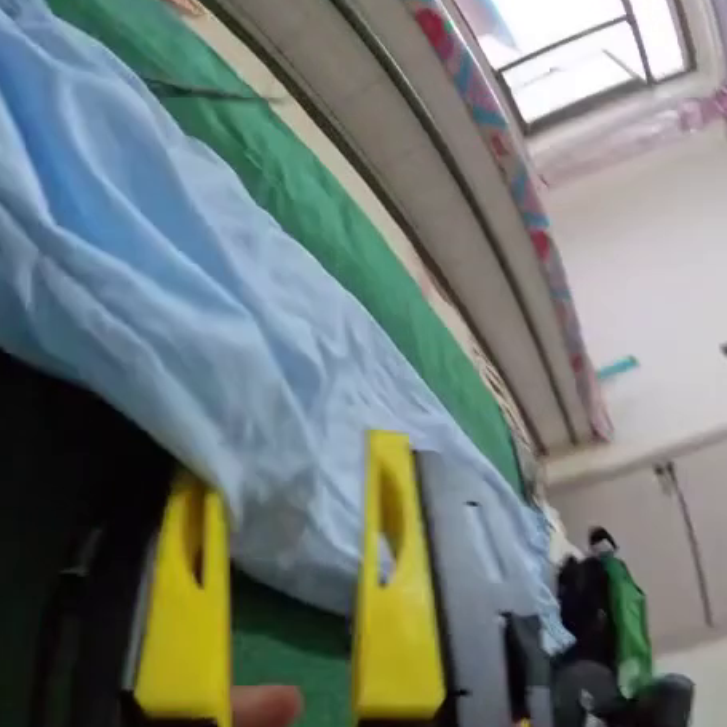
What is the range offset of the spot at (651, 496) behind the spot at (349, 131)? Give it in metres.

1.25 meters

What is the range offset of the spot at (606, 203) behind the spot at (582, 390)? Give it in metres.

1.22 meters

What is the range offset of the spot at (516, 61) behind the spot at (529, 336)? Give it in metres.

1.13 meters

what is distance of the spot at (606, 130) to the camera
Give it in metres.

3.54 meters

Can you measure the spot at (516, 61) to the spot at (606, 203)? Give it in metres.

1.49 meters

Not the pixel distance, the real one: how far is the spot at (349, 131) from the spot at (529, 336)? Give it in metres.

1.33 meters

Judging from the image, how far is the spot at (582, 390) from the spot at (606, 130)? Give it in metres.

2.60 meters

